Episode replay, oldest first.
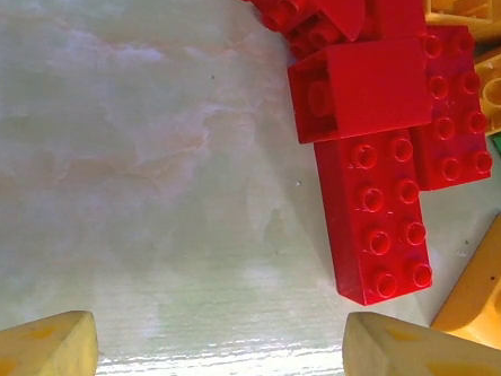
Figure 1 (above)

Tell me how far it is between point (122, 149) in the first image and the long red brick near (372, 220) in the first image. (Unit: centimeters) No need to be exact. 10
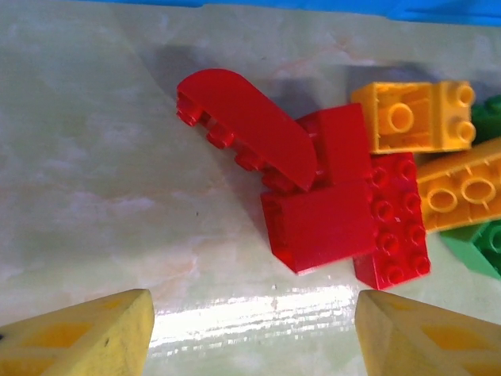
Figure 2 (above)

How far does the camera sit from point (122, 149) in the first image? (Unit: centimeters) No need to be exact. 16
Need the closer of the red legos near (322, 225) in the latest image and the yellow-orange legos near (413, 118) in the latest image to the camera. red legos
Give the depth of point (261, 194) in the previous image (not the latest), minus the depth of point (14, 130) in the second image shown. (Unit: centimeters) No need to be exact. 5
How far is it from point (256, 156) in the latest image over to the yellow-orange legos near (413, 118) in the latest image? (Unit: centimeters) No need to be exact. 8
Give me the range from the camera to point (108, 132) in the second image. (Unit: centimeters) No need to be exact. 14
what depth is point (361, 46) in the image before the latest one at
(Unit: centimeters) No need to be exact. 15
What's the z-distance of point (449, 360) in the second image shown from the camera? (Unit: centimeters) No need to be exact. 6
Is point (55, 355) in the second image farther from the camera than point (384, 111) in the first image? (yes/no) no
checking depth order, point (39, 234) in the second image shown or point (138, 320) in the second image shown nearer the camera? point (138, 320) in the second image shown
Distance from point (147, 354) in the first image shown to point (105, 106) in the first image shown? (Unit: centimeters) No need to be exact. 9
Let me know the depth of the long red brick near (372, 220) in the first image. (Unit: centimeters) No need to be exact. 17
